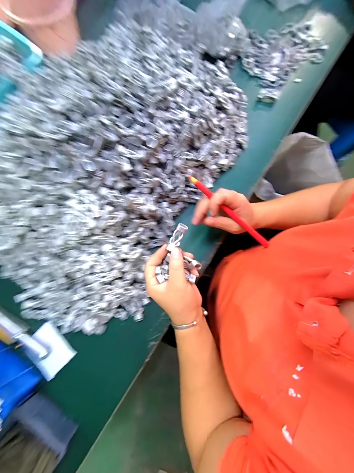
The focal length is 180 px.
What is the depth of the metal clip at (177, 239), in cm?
26.3
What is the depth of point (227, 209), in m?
0.285
